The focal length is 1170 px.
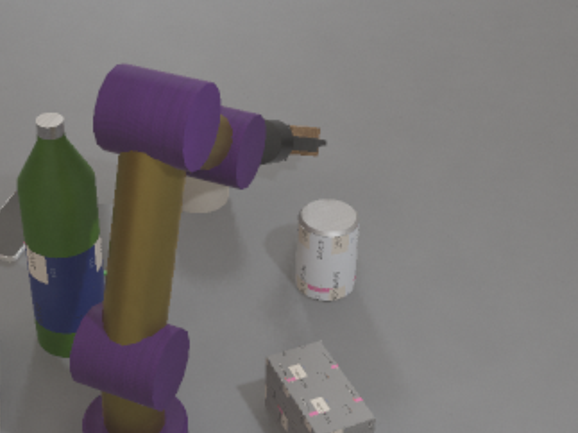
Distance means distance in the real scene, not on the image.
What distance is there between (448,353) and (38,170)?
53.1 cm

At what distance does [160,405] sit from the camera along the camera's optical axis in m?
1.190

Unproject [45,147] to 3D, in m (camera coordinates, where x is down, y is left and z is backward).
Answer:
(-0.074, 0.260, -1.234)

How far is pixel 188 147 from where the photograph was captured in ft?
3.578

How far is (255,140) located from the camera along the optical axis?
133.2 cm

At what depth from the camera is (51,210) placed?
1.250 metres

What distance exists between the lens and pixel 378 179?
5.561 ft

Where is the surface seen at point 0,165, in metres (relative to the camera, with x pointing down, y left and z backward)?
(-0.075, 0.426, -1.698)

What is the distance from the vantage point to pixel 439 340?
1436mm

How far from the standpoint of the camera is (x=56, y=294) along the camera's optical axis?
132.4cm

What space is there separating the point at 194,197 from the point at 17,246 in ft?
0.824

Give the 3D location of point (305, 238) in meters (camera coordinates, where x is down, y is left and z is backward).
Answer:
(0.027, -0.019, -1.436)

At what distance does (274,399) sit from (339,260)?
0.717ft

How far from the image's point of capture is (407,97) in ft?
6.147

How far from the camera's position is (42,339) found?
1385mm
